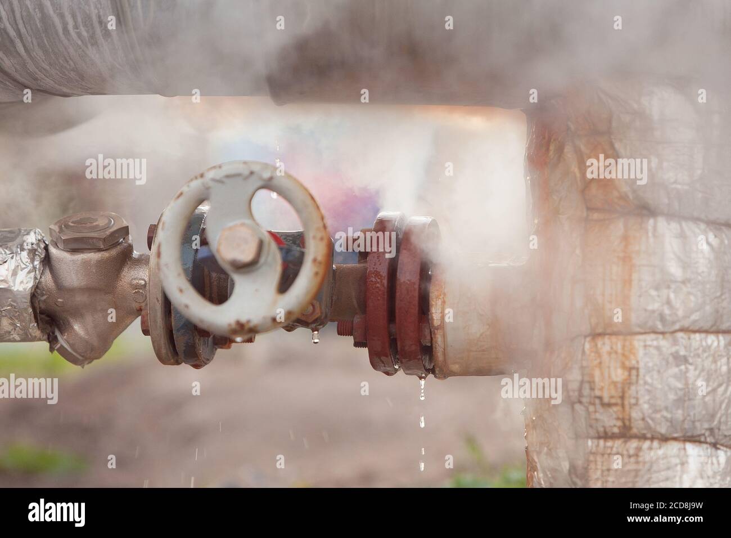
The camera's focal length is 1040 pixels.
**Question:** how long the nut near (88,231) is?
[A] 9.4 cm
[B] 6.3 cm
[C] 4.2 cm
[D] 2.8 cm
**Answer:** [B]

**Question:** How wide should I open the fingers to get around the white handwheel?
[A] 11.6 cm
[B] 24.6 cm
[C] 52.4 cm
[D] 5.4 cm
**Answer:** [A]

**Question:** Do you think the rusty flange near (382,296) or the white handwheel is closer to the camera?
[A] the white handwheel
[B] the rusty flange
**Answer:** [A]

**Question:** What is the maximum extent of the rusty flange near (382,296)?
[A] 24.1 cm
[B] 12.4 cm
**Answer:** [B]

